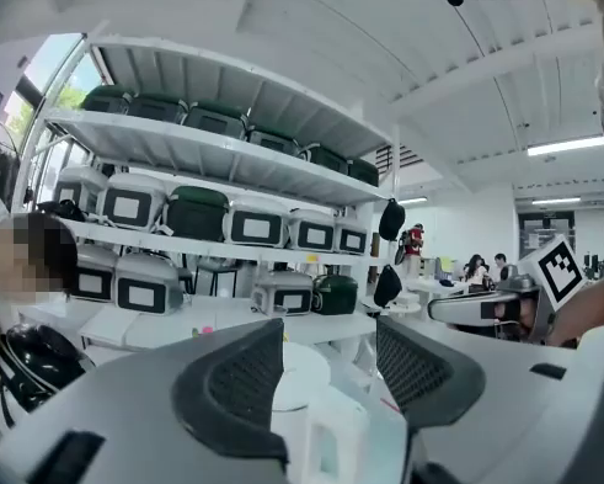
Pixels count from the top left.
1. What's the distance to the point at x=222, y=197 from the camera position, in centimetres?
about 90.0 cm
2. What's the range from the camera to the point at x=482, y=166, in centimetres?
about 224.9 cm
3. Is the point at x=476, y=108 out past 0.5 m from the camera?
yep
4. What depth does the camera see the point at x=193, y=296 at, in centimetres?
about 115.1 cm
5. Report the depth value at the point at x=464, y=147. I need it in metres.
about 2.128 m
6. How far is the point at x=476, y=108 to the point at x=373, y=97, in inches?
about 53.9 in
